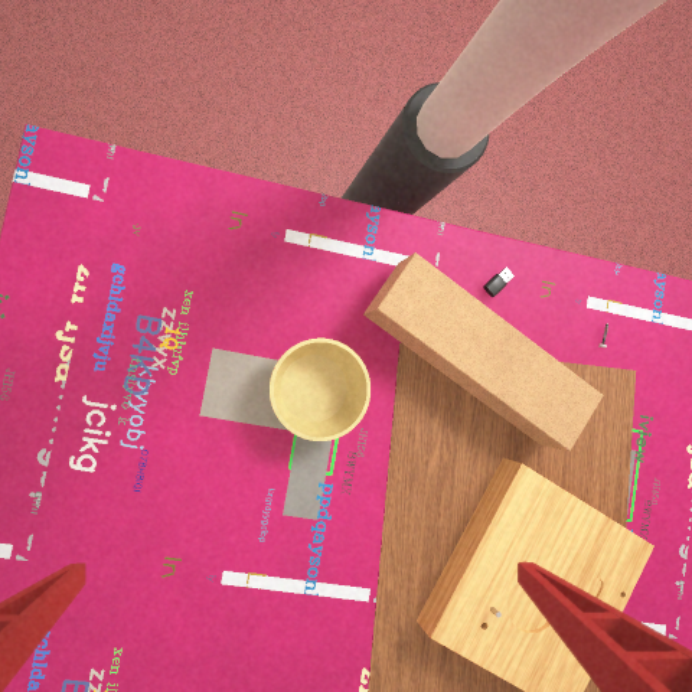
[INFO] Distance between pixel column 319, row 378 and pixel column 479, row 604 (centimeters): 25.1 cm
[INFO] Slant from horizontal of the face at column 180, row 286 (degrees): 0 deg
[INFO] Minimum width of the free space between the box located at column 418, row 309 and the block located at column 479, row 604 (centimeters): 3.1 cm
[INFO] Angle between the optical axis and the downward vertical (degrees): 13 deg
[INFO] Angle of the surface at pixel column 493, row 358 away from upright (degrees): 90 deg
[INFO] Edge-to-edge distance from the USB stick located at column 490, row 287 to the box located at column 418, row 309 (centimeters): 3.0 cm
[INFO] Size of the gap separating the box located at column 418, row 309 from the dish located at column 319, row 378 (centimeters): 4.0 cm
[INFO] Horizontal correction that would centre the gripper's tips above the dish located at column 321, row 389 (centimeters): 7.5 cm
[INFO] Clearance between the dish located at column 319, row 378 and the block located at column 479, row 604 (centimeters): 15.4 cm
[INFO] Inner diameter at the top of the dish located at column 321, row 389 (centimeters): 8.3 cm
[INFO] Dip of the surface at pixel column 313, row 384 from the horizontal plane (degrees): 0 deg
